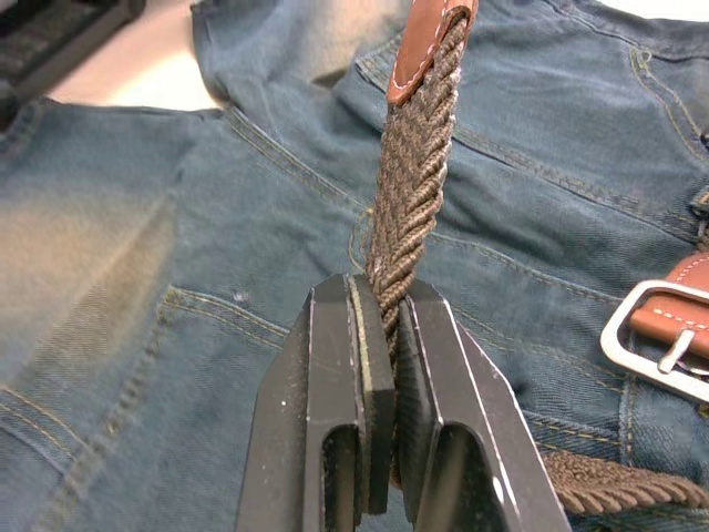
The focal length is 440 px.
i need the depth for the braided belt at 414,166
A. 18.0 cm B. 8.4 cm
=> B. 8.4 cm
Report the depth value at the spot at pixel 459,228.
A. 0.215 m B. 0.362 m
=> A. 0.215 m
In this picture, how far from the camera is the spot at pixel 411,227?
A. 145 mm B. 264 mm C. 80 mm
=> C. 80 mm
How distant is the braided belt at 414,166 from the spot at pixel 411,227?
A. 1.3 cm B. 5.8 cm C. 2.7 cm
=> A. 1.3 cm
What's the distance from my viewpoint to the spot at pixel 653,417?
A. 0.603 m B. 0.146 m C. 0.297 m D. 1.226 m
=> B. 0.146 m
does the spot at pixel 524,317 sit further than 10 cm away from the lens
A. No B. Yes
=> B. Yes
